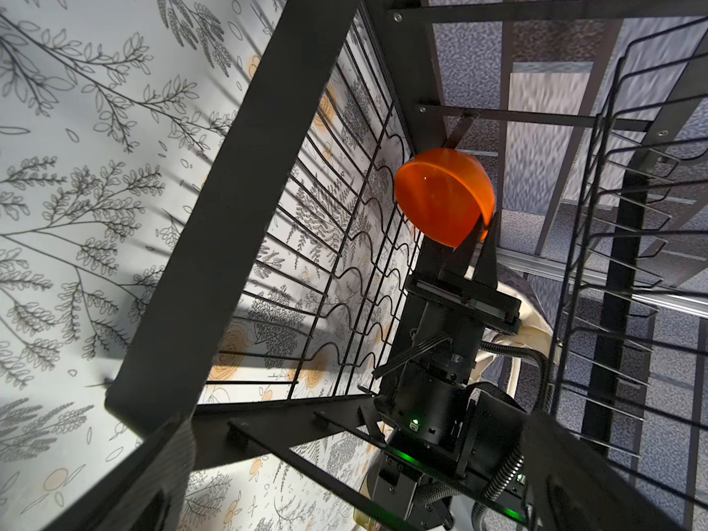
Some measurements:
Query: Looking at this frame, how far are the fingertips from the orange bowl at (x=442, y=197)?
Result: approximately 11.6 in
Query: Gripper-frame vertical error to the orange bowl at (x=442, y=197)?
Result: 1.6 in down
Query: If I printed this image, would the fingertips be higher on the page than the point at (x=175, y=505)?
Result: yes
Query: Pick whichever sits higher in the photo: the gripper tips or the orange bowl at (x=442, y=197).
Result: the orange bowl at (x=442, y=197)
